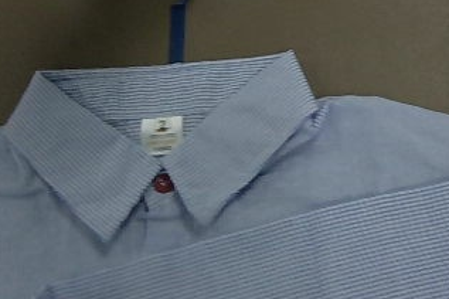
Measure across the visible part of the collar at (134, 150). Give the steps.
Physical size ~ 16.0 cm
Edge pixels: (27, 159), (286, 139)
Size in pixels = sqrt((286 - 27)**2 + (159 - 139)**2) = 260 px
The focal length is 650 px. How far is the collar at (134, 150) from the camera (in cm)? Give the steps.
Depth = focal length * physical size / size in pixels = 650 * 16.0 / 260 = 40.0 cm
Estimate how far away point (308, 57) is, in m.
0.430
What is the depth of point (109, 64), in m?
0.431
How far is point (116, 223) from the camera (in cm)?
38.5
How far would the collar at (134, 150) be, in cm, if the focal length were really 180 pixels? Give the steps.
Depth = focal length * physical size / size in pixels = 180 * 16.0 / 260 = 11.1 cm
